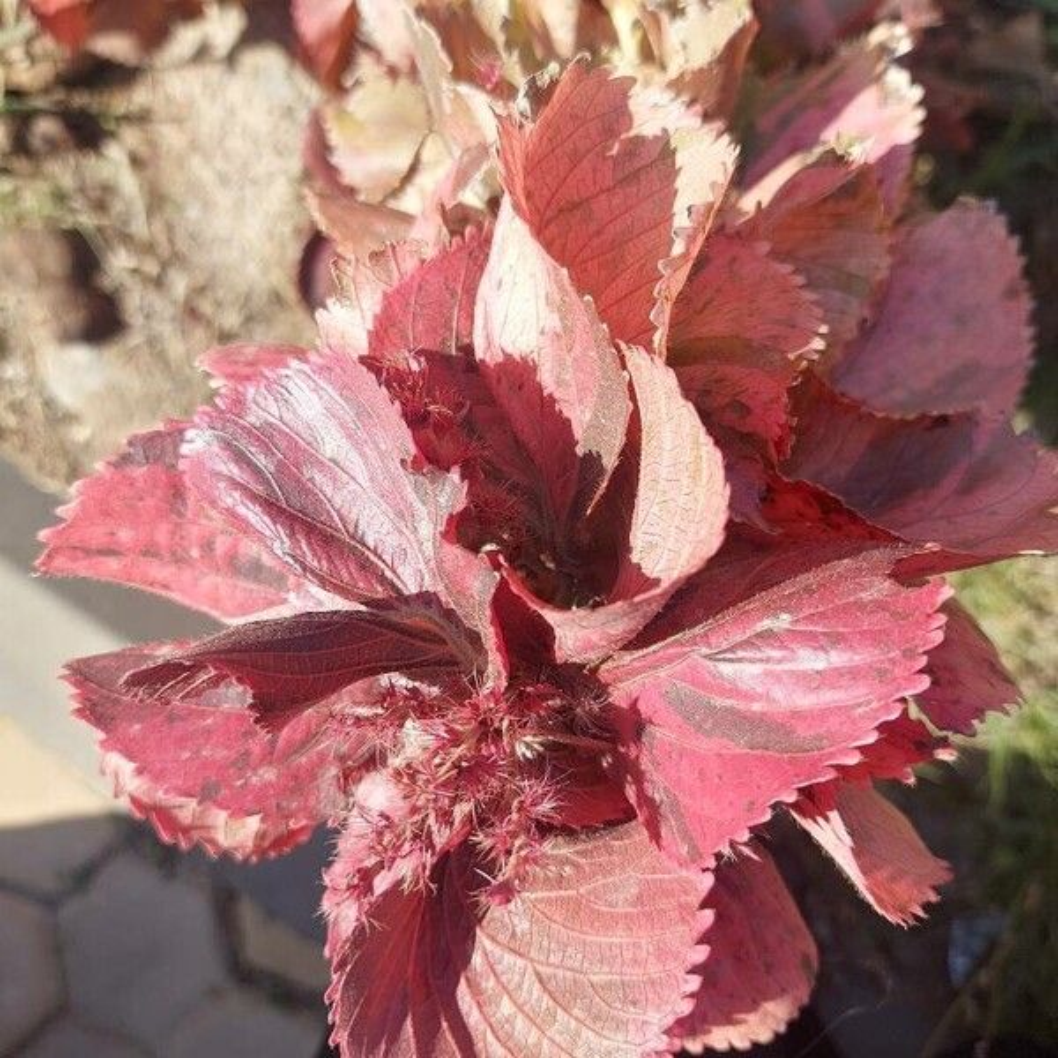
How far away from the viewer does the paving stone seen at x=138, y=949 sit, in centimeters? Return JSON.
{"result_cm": 197.8}
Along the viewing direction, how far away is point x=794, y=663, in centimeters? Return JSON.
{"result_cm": 96.4}
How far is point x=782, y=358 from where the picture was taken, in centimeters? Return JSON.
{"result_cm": 103.4}
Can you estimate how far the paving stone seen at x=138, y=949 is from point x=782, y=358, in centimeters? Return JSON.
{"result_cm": 120.0}
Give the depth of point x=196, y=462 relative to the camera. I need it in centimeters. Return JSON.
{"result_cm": 100.6}
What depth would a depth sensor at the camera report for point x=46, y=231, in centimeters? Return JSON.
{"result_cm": 170.0}
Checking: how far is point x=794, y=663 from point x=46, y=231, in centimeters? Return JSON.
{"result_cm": 97.6}
